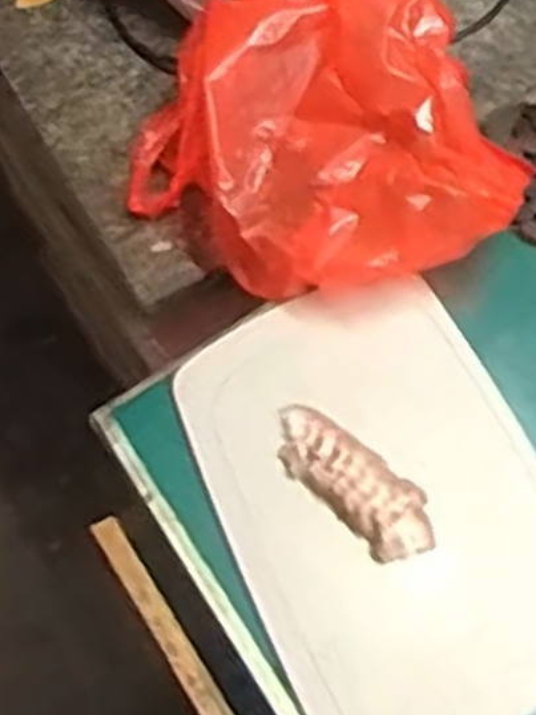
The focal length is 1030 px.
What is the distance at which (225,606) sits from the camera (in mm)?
700

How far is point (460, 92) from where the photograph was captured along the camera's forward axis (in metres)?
0.69

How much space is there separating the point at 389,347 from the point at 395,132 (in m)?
0.15

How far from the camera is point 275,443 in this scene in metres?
0.74

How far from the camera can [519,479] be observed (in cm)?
70.3

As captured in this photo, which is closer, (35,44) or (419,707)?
(419,707)

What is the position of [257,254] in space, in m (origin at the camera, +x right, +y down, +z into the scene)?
(-0.008, -0.074, 0.747)

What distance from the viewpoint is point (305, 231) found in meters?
0.74

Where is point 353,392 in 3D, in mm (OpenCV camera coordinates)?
(61, 24, 744)

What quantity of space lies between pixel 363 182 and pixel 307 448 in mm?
186

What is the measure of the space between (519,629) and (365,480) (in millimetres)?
134

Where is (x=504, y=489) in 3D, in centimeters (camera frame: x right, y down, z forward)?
(15.9, 8.8, 70.3)

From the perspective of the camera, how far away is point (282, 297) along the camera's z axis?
0.79m

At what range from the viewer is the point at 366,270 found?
714mm

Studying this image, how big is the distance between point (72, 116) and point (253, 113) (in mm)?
223

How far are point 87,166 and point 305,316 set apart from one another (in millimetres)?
257

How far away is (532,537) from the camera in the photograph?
2.274 feet

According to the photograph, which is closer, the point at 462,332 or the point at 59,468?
the point at 462,332

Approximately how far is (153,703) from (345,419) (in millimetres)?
887

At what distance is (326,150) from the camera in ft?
2.41

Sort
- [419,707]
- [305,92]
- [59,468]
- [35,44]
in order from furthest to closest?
[59,468] → [35,44] → [305,92] → [419,707]

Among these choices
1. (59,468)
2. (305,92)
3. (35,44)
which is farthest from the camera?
(59,468)

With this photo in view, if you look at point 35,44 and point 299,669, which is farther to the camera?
point 35,44
